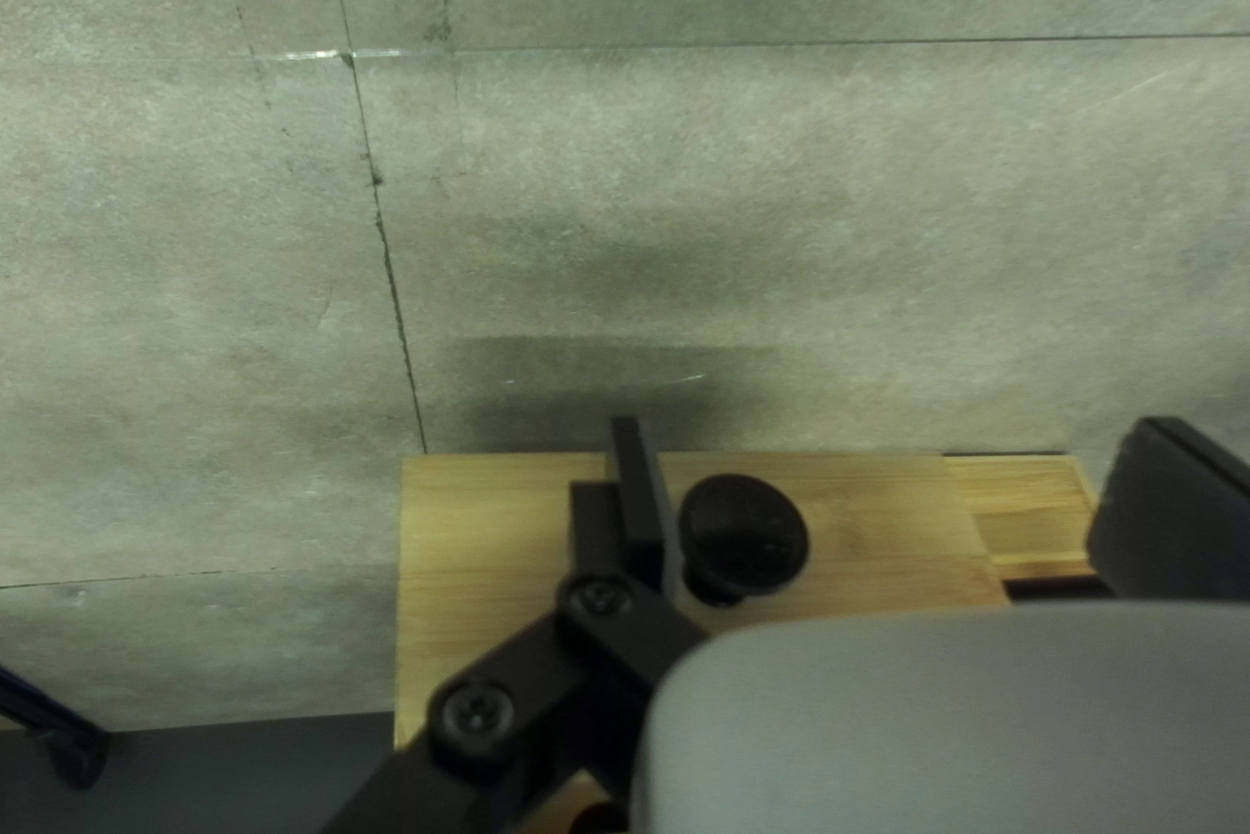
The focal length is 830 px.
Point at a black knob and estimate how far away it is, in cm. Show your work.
Position in the image: (747, 534)
Endpoints: (737, 474), (749, 596)
Apparent size = √((749 - 737)² + (596 - 474)²) = 123 px
Real size ≈ 2.9 cm
Depth = focal length · real size / apparent size = 830 · 2.9 / 123 = 19.6 cm
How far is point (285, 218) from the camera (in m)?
0.25
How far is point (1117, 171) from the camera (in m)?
0.26
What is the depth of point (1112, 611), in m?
0.08
